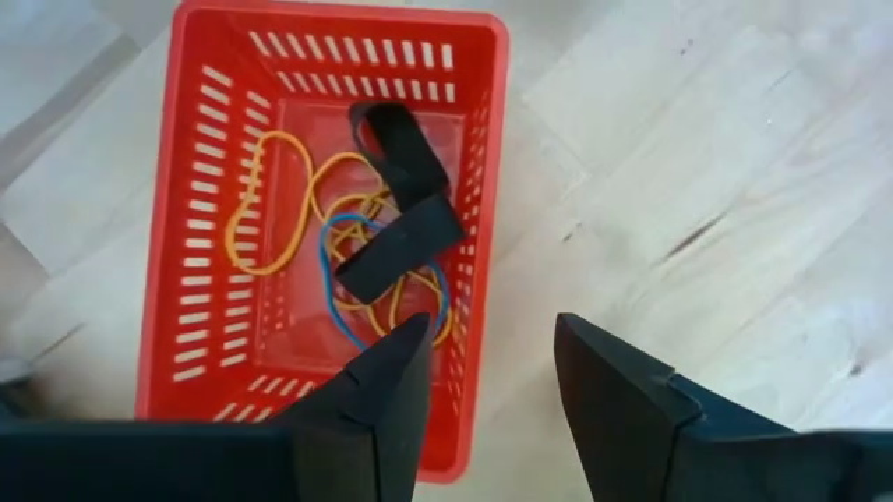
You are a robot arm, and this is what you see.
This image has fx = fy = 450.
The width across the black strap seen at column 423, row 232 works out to 1.8 centimetres.
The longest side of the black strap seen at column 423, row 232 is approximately 5.3 centimetres.
